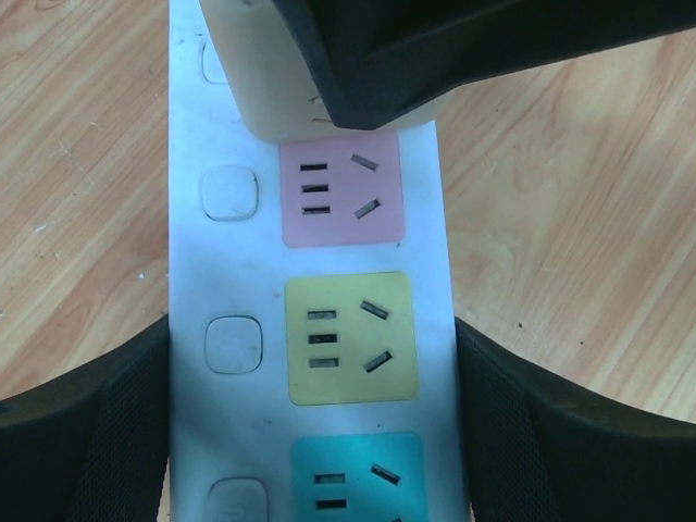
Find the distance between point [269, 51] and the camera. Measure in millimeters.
90 mm
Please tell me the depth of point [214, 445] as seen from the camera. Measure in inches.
4.6 in
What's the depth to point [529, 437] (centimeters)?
9.1 cm
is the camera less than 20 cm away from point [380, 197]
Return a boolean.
true
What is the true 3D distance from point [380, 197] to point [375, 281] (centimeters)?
2.3 cm
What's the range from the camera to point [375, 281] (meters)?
0.127 m
